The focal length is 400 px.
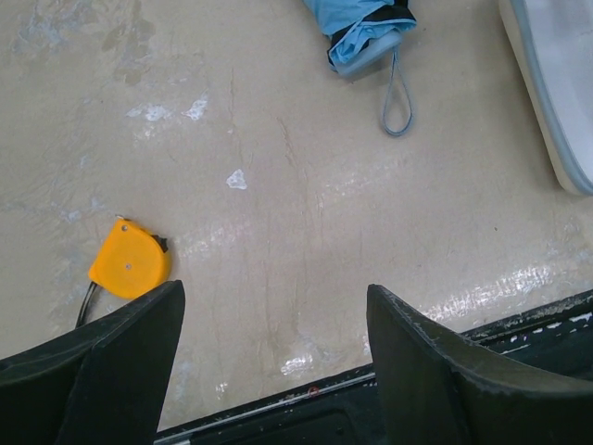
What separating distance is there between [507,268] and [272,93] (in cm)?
24.4

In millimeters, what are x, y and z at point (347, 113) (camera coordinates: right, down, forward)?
(43, -91, 336)

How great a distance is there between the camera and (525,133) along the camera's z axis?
0.332m

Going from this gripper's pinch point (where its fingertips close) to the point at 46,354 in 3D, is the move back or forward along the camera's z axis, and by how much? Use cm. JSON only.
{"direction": "back", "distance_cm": 6.7}

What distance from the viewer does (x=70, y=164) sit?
1.118ft

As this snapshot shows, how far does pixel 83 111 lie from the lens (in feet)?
1.120

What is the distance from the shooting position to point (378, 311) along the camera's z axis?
125 millimetres

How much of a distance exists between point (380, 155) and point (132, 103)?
0.216 m

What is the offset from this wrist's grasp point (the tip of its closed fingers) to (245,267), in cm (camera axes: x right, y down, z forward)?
(-3.5, 1.3, 18.8)

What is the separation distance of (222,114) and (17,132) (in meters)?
0.181

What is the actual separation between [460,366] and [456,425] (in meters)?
0.011

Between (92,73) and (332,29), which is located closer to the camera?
(332,29)

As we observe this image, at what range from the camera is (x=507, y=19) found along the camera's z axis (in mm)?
308

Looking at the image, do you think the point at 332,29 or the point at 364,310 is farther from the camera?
the point at 364,310

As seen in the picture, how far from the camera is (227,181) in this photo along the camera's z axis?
0.337 metres

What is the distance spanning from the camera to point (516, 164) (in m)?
0.332

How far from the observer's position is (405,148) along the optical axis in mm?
334

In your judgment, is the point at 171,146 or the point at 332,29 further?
the point at 171,146

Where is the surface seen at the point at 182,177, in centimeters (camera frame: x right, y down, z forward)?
(-9.6, -3.8, 33.8)

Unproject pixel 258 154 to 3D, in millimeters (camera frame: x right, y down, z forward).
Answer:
(-32, -57, 337)

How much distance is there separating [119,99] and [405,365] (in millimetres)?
334

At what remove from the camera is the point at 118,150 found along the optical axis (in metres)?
0.340

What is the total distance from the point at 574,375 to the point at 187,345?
0.319 m

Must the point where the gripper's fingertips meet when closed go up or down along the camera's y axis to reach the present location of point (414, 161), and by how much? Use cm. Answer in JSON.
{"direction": "up", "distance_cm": 7.6}

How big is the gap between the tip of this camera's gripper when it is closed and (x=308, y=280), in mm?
189
